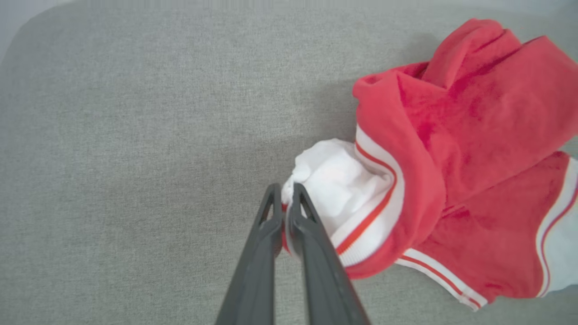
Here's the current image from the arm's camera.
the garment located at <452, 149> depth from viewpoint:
17.6 cm
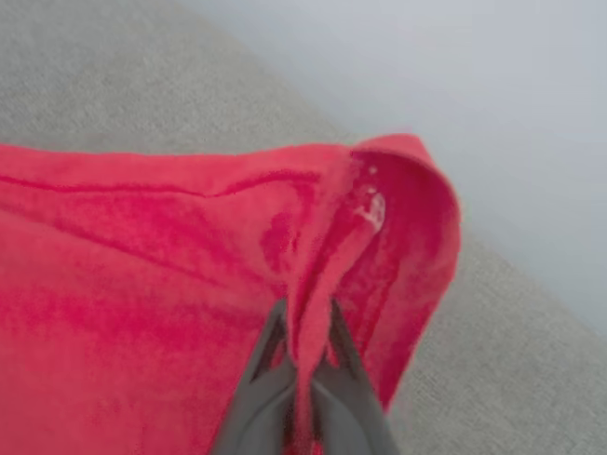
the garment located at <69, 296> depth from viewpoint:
21.2 cm
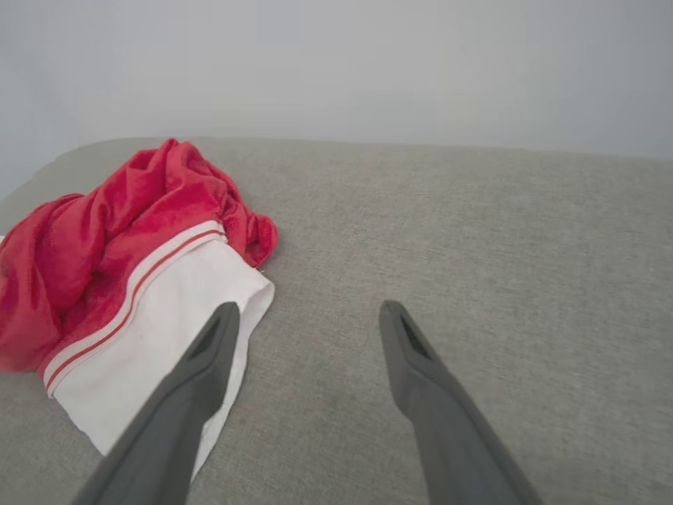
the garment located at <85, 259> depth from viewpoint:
21.2 cm
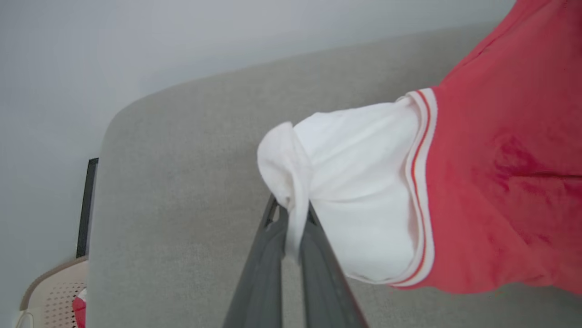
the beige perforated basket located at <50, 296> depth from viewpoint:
48.8 cm
